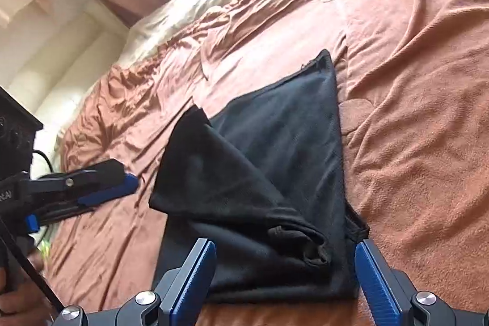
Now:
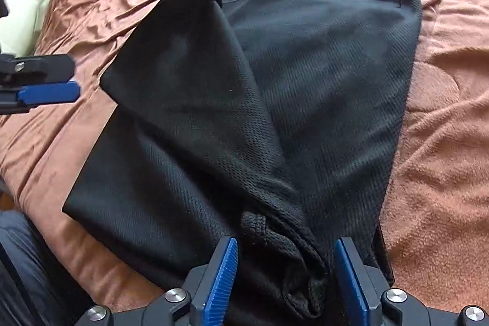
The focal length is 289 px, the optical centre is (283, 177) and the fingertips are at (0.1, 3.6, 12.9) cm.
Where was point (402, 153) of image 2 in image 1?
[350, 161]
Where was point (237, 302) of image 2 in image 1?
[283, 284]
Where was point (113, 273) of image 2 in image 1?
[205, 314]
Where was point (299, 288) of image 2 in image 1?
[314, 255]
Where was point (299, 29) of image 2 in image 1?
[266, 120]
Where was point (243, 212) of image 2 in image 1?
[268, 230]
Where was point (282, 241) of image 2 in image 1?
[293, 232]
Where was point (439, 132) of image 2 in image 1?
[365, 137]
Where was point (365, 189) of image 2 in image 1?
[332, 188]
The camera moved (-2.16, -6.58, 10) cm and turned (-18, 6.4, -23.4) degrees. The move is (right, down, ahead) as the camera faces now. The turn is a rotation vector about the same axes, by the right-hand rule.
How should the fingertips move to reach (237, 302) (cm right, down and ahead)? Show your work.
Match in image 1: (283, 284)
Lens distortion: large, but it has little effect on this depth
Without the rotation = (283, 284) rotated by (18, -6.4, 23.4) degrees = (229, 177)
Disparity in y = 177 - 302 = -125 px
Pixels from centre = 177 - 177 = 0 px
Depth = (focal length × move down - pixels from centre × move ahead) / disparity = (289 × (-6.58) - 0 × 10) / (-125) = (-1901.62 - 0) / (-125) = -1901.62 / (-125) = 15.2 cm
Right of the camera ≈ -2.6 cm
Down from the camera ≈ 7.1 cm
Offset = (right, down, depth) - fingertips = (-2.6, 7.1, 15.2) - (0.1, 3.6, 12.9) = (-2.7, 3.5, 2.3) cm
Is that point where the fingertips would close? no
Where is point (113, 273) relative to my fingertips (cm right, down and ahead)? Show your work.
Match in image 1: (205, 314)
Lens distortion: large, but it has little effect on this depth
Without the rotation = (205, 314) rotated by (18, -6.4, 23.4) degrees = (148, 174)
Disparity in y = 174 - 273 = -99 px
Pixels from centre = 174 - 177 = -3 px
Depth = (focal length × move down - pixels from centre × move ahead) / disparity = (289 × (-6.58) - (-3) × 10) / (-99) = (-1901.62 - (-30)) / (-99) = -1871.62 / (-99) = 18.9 cm
Right of the camera ≈ -13.3 cm
Down from the camera ≈ 7.4 cm
Offset = (right, down, depth) - fingertips = (-13.3, 7.4, 18.9) - (0.1, 3.6, 12.9) = (-13.4, 3.8, 6.0) cm
Is that point where the fingertips would close? no
